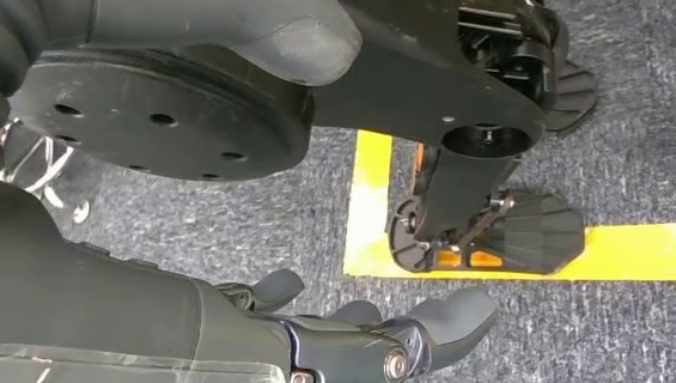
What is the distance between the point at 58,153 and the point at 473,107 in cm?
142.2

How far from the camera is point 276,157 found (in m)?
0.22

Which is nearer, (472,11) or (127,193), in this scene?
(472,11)

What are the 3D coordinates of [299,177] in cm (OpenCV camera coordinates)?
(-7.1, -2.7, 97.8)

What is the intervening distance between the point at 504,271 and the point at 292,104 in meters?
0.59

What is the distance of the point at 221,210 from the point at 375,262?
0.38 m

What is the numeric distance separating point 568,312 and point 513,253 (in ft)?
0.33

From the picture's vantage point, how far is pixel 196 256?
106.9 cm

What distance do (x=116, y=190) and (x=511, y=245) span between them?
98.3cm

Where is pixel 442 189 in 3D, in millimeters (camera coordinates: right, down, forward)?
(90, -2, 443)

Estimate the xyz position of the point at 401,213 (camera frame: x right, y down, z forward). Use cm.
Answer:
(10.1, 3.4, 81.2)

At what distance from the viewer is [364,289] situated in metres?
0.84

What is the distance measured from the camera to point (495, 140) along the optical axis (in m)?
0.33

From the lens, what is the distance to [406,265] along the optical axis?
0.79m

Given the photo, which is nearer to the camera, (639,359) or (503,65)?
(503,65)

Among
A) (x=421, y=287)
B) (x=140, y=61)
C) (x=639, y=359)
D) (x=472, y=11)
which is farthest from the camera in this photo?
(x=421, y=287)

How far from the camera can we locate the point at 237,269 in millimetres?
999

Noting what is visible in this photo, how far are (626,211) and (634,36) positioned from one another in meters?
0.26

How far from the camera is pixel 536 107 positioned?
0.900 feet

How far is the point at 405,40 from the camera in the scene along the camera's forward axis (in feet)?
0.72

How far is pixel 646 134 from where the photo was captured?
66.8 cm

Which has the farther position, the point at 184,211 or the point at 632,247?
the point at 184,211

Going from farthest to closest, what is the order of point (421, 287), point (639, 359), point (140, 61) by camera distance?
point (421, 287)
point (639, 359)
point (140, 61)
